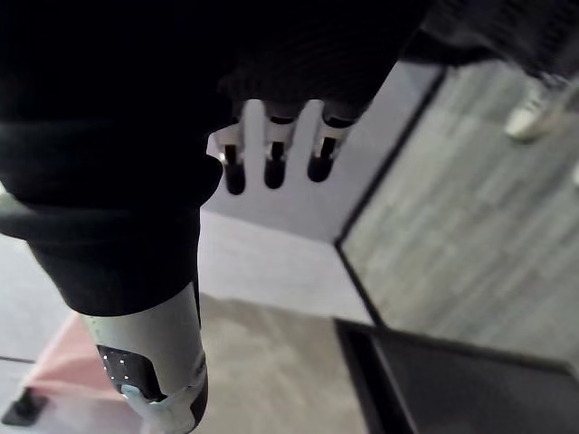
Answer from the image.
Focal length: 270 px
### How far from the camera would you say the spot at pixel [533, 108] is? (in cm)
That's 75cm.

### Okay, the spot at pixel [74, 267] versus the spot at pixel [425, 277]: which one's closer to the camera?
That would be the spot at pixel [74, 267].

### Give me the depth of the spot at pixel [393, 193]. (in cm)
It's 131cm away.

